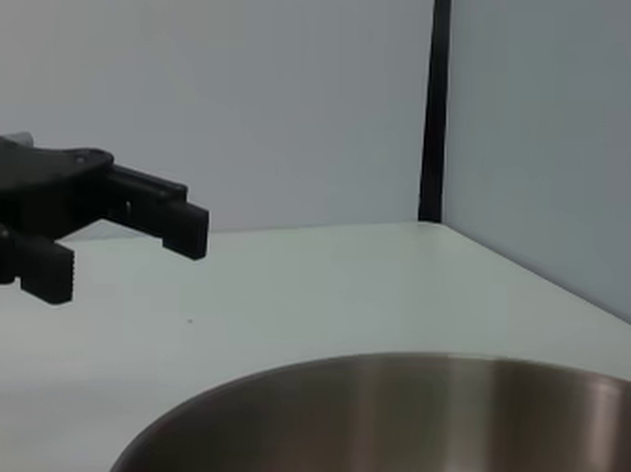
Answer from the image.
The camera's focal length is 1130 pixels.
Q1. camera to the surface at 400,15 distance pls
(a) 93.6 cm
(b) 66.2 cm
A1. (a)

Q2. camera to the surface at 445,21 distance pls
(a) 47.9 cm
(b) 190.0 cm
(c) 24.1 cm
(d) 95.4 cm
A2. (d)

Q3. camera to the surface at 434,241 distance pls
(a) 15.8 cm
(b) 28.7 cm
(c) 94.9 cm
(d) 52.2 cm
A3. (c)

